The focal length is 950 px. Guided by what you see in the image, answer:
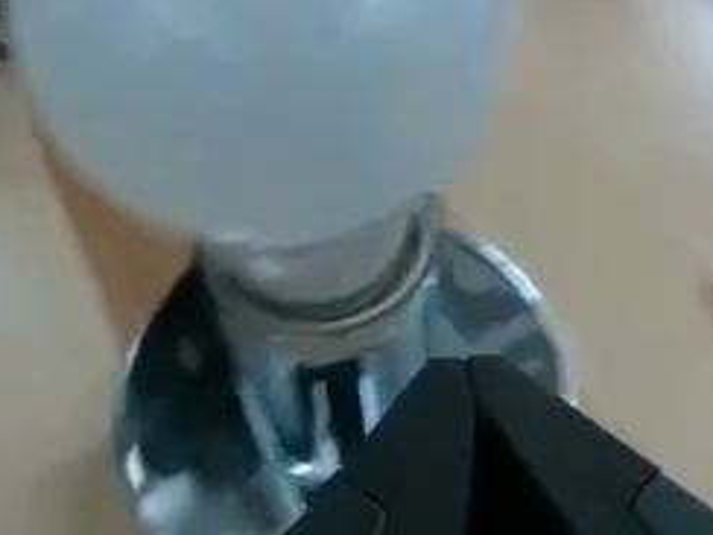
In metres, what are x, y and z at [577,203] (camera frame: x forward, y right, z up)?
(0.250, 0.059, 0.017)

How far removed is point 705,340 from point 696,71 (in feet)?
0.297

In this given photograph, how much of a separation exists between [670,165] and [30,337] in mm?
172

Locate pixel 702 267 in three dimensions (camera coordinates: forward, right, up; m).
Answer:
(0.237, 0.088, 0.000)

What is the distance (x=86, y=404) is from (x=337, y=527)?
0.170 m

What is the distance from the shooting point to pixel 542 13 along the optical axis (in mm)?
290

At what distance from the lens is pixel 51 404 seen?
8.91 inches

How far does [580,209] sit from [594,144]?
23 mm

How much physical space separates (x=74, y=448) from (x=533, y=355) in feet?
0.349

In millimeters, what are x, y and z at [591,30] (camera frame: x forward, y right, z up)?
(285, 72, 72)

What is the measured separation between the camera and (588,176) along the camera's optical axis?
0.836 feet

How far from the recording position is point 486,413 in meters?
0.090

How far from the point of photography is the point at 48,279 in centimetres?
24.5

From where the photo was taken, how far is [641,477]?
7.6 centimetres

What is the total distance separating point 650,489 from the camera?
0.073 meters

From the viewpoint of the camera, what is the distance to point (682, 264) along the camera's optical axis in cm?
23.8

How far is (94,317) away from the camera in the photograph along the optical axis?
23.9cm
